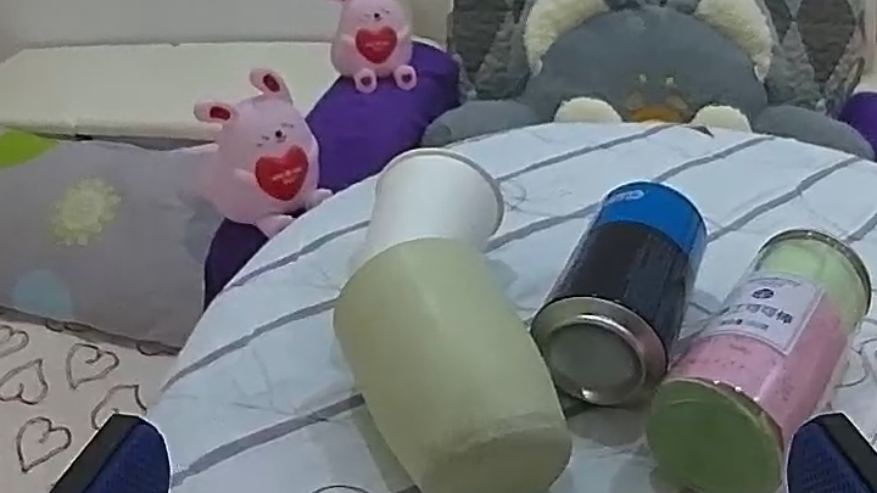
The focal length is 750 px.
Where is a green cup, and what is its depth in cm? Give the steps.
Position in the image: (448, 385)
Opposite edges: (372, 418), (531, 338)
Size in pixels = √((531 - 372)² + (418 - 338)²) = 178 px
Physical size ≈ 7.1 cm
Distance = focal length × physical size / size in pixels = 750 × 7.1 / 178 = 29.9 cm
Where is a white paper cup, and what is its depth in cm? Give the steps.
Position in the image: (433, 196)
Opposite edges: (374, 205), (502, 199)
Size in pixels = √((502 - 374)² + (205 - 199)²) = 128 px
Physical size ≈ 7.0 cm
Distance = focal length × physical size / size in pixels = 750 × 7.0 / 128 = 41.0 cm
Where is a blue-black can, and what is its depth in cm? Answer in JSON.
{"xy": [625, 300], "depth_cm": 31.6}
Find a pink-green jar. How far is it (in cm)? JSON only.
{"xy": [759, 367], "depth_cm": 27.2}
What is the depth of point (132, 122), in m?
1.181
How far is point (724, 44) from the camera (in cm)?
99.8
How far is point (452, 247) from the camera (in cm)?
32.7
